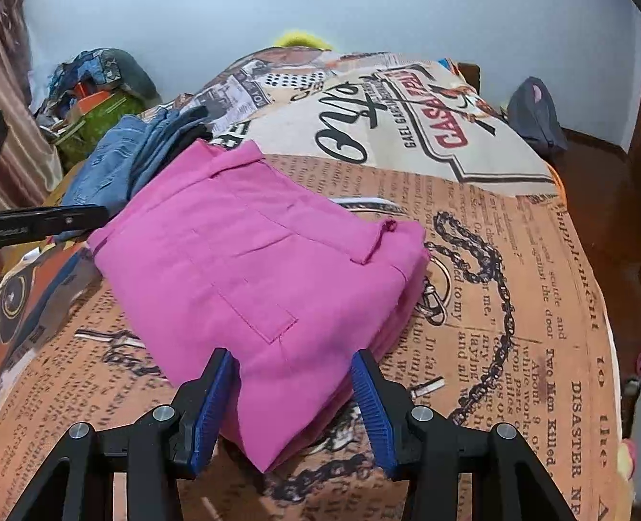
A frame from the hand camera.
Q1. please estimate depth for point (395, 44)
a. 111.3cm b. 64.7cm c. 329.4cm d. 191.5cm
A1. a.

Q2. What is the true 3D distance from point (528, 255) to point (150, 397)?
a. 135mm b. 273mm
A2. b.

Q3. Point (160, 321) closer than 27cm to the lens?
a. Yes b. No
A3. a.

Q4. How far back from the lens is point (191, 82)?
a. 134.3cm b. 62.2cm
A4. a.

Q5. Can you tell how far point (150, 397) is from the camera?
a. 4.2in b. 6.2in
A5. a.

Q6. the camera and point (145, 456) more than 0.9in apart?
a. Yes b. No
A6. a.

